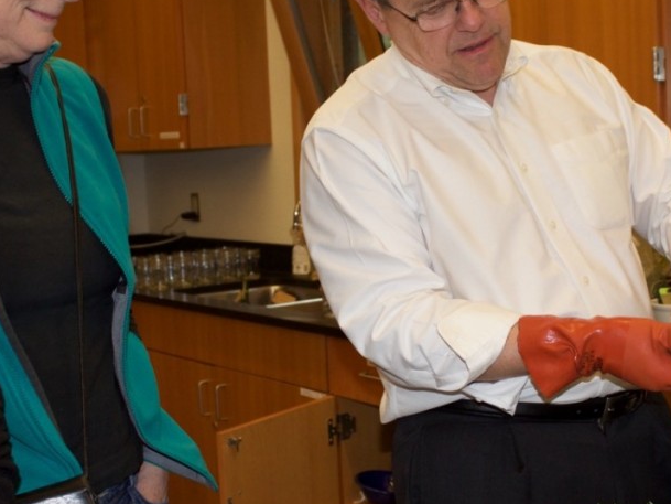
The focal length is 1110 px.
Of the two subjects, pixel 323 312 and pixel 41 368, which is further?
pixel 323 312

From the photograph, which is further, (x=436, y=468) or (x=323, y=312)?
(x=323, y=312)

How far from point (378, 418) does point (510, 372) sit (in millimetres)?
1598

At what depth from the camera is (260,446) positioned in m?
2.53

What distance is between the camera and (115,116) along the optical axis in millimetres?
4370

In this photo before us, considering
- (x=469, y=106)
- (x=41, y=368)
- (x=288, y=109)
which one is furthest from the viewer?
(x=288, y=109)

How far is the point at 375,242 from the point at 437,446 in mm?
298

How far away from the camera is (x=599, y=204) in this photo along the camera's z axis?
161 centimetres

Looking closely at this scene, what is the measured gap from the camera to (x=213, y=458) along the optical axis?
3591 millimetres

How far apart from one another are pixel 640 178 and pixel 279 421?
3.89 feet

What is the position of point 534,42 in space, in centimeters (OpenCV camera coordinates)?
(47, -49, 260)

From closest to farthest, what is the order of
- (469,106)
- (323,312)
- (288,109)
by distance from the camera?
(469,106) < (323,312) < (288,109)

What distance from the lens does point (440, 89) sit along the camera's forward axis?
1.64 metres

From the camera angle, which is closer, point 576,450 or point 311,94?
point 576,450

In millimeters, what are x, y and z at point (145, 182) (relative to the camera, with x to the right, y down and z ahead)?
(-843, -308, 4978)

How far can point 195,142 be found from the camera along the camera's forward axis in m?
3.94

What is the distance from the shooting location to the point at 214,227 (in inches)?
177

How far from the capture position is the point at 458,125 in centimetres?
162

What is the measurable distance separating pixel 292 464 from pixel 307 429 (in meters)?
0.10

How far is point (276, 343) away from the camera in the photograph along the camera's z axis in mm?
3143

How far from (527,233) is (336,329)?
1.33 m

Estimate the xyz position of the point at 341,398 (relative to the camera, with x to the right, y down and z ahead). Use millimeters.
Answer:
(14, 378, 2854)

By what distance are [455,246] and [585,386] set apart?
259mm
